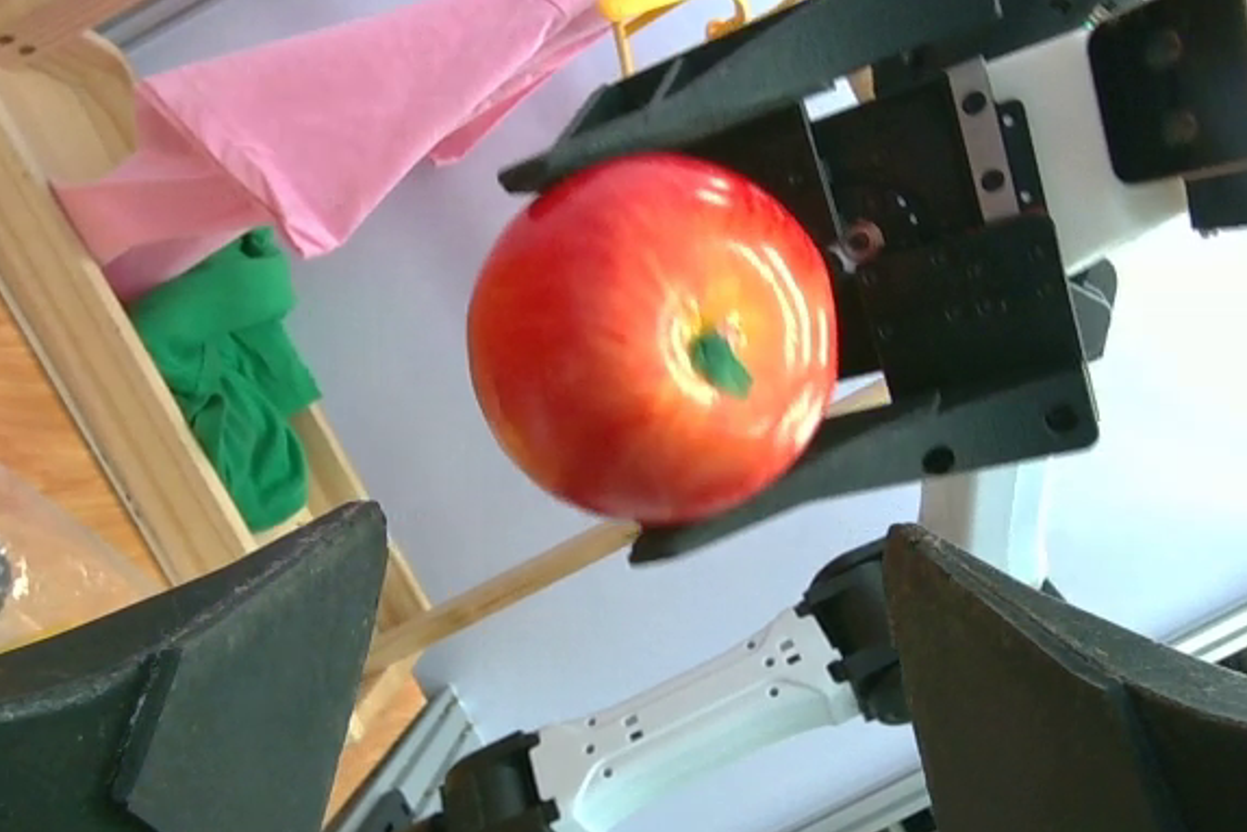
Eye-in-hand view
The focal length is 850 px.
<question>how wide the red fruit is (millimetres)? No need to be exact. Reply in plain English.</question>
<answer>The red fruit is approximately 71 millimetres in width.</answer>
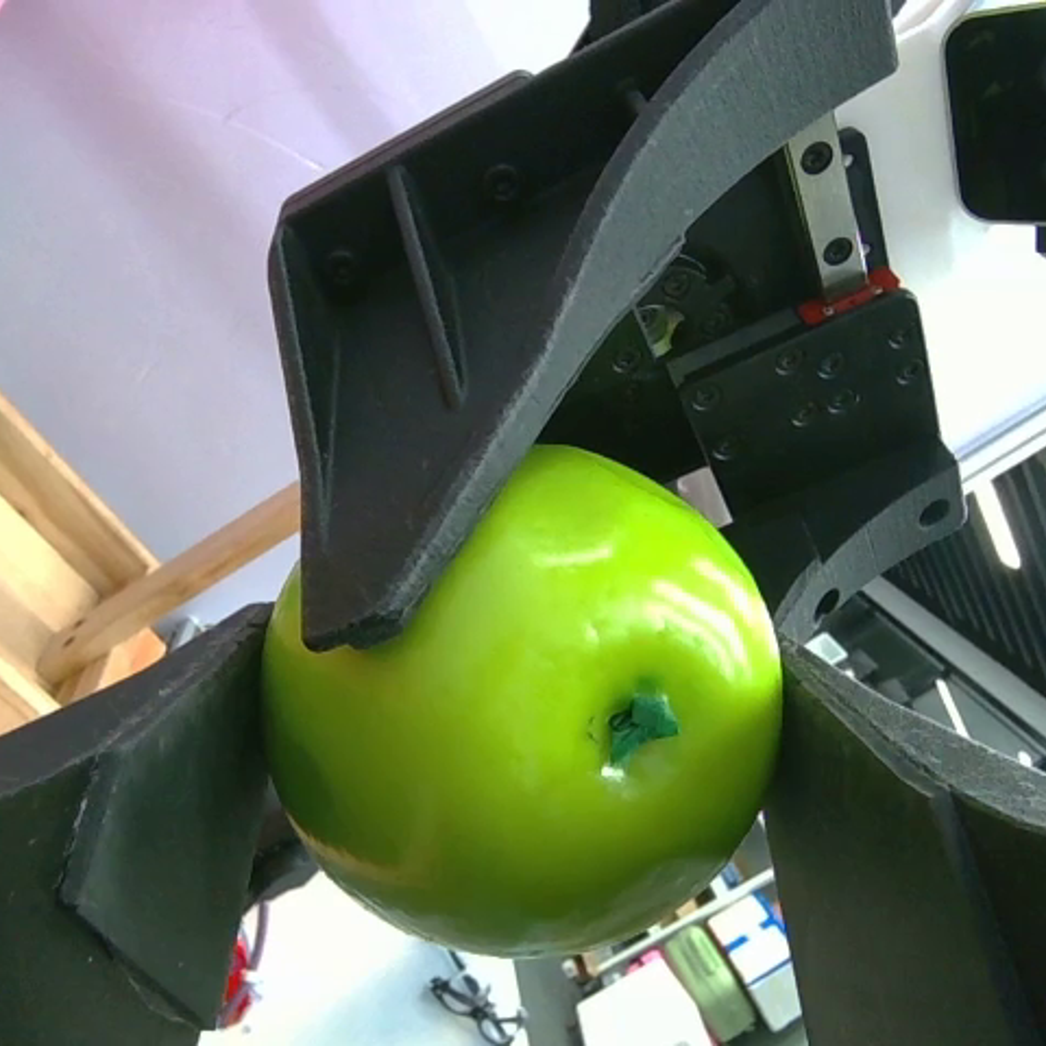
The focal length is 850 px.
<question>how wide the green fruit is (millimetres)? No need to be exact. Reply in plain English.</question>
<answer>The green fruit is approximately 70 millimetres in width.</answer>
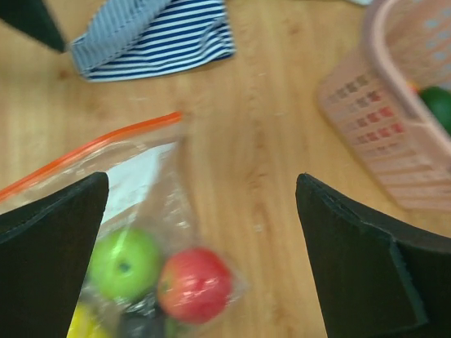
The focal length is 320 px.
<question>how wide the red apple is (millimetres)? No need to be exact. Reply in plain English.</question>
<answer>The red apple is approximately 78 millimetres in width.</answer>
